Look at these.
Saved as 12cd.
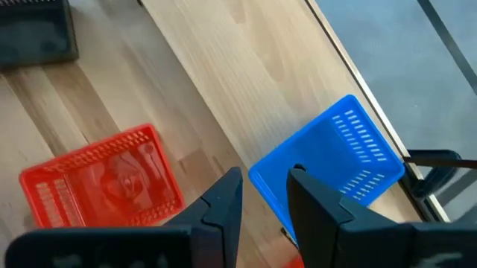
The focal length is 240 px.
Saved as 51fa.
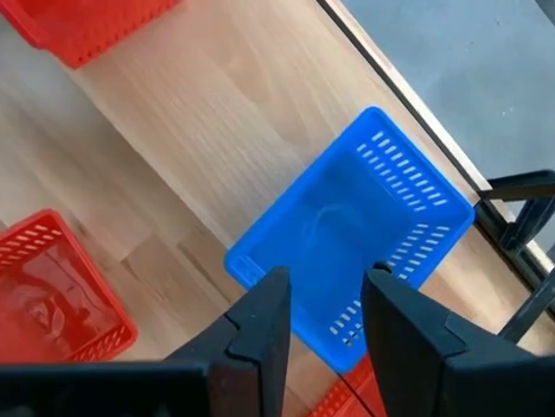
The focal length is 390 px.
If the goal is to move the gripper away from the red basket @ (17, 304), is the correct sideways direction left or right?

Right.

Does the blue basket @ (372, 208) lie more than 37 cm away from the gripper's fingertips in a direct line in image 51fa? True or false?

False.

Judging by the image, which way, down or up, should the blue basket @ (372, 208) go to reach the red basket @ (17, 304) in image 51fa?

Down.

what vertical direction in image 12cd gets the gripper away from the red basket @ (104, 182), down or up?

Up.

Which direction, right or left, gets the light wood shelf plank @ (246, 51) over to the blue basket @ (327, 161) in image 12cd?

Right.

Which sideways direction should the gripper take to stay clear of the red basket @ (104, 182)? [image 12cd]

Right.

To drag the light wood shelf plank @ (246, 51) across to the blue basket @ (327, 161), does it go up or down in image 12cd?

Down.

